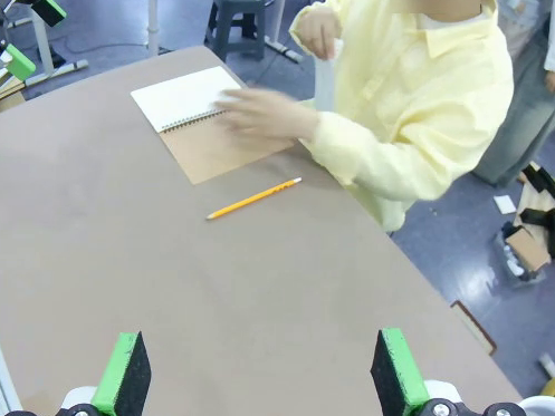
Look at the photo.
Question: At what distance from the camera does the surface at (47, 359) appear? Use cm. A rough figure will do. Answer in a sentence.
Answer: In this image, the depth of the surface at (47, 359) is roughly 44cm.

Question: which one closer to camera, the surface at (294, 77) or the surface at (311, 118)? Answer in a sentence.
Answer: Out of the surface at (294, 77) and the surface at (311, 118), closest to the camera is the surface at (311, 118).

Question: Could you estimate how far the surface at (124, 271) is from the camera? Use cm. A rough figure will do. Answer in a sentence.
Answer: The distance from the camera to the surface at (124, 271) is 54cm.

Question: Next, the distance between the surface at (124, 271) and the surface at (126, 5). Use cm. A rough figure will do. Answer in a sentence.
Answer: The surface at (126, 5) lies at a distance from the surface at (124, 271) of about 296cm.

